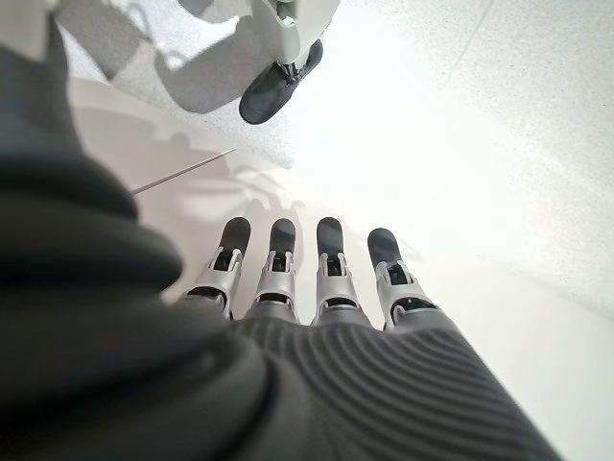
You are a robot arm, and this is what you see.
Estimate the camera's range to the spot at column 564, row 105.
The depth is 52.0 cm.
Say the depth of the spot at column 606, row 205.
About 57.5 cm.
What's the distance between the spot at column 329, row 85 and the spot at column 606, row 205?
About 62.6 cm.
Can you tell how far the spot at column 329, row 85 is from the camera?
It's roughly 51.1 cm from the lens.
Estimate the distance from the camera to the spot at column 252, row 45.
Its depth is about 47.7 cm.
distance from camera to the spot at column 566, row 189?
The camera is 56.8 cm from the spot at column 566, row 189.
The spot at column 476, row 70 and the spot at column 462, row 216: which one is nearer to the camera?
The spot at column 476, row 70, by the look of it.
